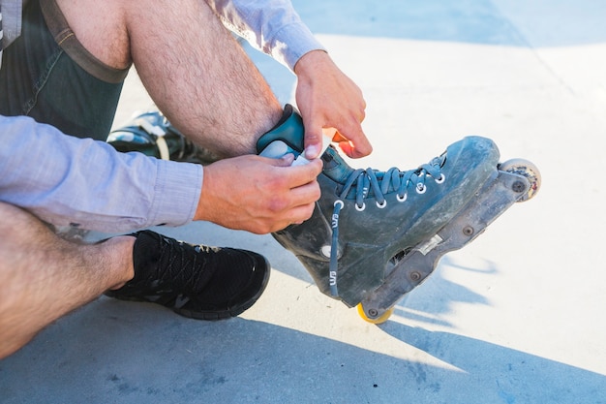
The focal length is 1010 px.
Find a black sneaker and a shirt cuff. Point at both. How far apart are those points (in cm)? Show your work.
Black sneaker: at (195, 277), depth ≈ 136.2 cm
Shirt cuff: at (175, 193), depth ≈ 113.8 cm
Gap across the image ≈ 11.2 cm
Depth gap = 136.2 − 113.8 = 22.4 cm
Distance = √(gap across the image² + depth gap²) = √(11.2² + 22.4²) = 25.0 cm
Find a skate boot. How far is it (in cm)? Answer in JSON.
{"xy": [379, 214], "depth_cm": 126.8}
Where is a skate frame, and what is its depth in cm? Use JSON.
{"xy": [446, 240], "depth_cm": 127.9}
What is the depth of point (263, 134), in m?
1.260
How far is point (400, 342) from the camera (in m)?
1.313
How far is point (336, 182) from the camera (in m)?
1.277
